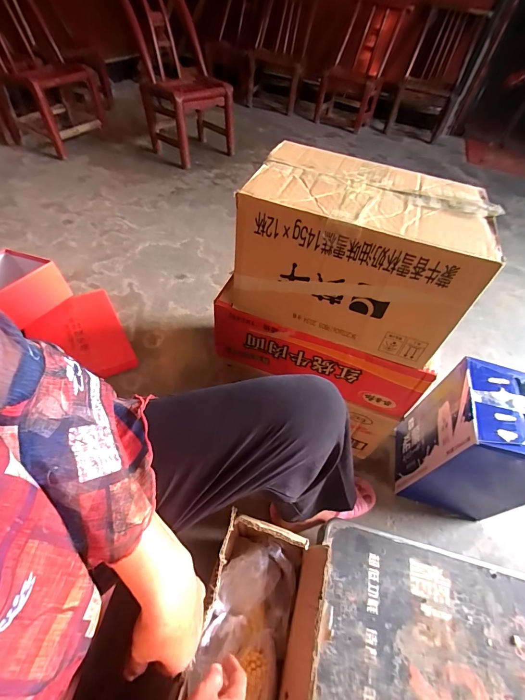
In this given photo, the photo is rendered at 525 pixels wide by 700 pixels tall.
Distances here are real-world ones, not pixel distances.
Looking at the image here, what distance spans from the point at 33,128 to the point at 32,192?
18.59 inches

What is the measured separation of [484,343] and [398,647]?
88.7 cm

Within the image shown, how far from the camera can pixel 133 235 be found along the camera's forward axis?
48.48 inches

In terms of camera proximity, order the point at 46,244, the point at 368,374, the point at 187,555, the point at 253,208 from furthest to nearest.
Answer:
the point at 46,244 → the point at 368,374 → the point at 253,208 → the point at 187,555

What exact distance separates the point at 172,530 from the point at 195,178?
64.08 inches

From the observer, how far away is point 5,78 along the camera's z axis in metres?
1.445

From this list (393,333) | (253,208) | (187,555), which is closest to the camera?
(187,555)

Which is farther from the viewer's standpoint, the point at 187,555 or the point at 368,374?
the point at 368,374

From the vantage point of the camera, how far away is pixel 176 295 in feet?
3.539

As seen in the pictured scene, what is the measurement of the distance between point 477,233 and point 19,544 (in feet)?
1.763

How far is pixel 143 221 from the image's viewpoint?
1332mm

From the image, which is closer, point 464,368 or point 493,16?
point 464,368

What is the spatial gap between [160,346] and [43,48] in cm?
186.2

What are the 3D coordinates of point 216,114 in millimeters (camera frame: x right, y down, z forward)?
(-293, -1491, 2088)

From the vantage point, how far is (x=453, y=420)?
582 mm

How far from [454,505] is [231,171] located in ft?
5.366

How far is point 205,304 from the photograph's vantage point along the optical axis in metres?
1.057

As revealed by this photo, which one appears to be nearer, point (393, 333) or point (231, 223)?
point (393, 333)

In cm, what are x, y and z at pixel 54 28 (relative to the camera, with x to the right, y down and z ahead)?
(-107.3, -165.5, 170.1)

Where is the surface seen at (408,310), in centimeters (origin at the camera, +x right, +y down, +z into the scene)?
(20.1, -5.4, 45.3)

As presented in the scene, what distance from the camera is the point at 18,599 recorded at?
0.742ft

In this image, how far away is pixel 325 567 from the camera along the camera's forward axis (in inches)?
17.63

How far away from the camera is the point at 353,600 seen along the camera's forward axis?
531 millimetres
